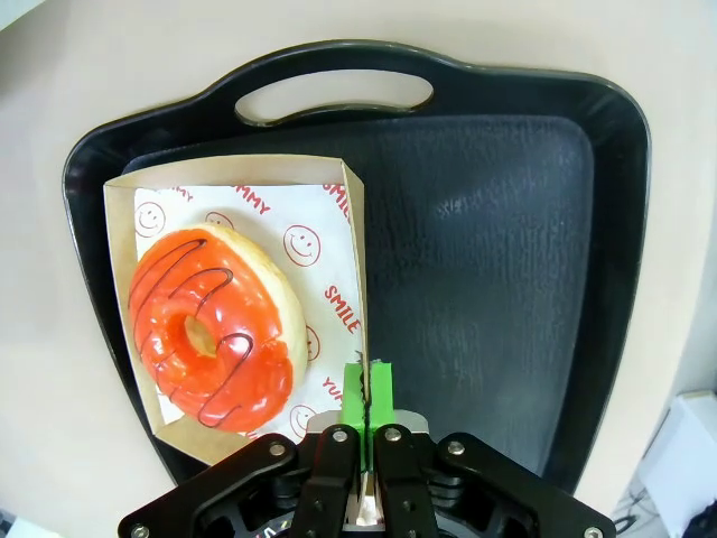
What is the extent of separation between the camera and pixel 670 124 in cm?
16.3

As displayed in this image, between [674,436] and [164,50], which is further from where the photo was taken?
[674,436]

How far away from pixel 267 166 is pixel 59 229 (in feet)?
0.532

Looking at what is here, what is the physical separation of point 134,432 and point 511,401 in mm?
277

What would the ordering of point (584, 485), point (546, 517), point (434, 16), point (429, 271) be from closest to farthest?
1. point (546, 517)
2. point (434, 16)
3. point (429, 271)
4. point (584, 485)

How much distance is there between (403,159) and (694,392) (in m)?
1.917

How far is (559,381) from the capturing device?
0.224 meters

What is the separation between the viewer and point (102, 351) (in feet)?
0.786

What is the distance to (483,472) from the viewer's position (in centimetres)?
9.1

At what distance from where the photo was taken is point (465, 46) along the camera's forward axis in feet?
0.526

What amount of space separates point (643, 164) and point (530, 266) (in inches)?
3.08

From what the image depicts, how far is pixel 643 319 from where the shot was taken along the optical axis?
8.28 inches

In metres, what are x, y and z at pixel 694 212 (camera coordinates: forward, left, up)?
(0.181, -0.198, 0.039)

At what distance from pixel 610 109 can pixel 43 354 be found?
399 millimetres

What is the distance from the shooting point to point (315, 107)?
0.170 m

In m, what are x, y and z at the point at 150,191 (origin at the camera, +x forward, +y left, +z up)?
(0.170, 0.098, 0.041)

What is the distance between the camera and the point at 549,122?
0.168m

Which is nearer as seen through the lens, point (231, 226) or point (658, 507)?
point (231, 226)

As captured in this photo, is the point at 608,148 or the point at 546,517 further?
the point at 608,148

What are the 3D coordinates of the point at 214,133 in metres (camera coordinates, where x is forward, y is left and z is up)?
(0.173, 0.068, 0.067)

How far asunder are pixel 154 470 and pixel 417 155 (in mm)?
317

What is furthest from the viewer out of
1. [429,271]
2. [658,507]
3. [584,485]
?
[658,507]

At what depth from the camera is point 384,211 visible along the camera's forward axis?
0.621ft
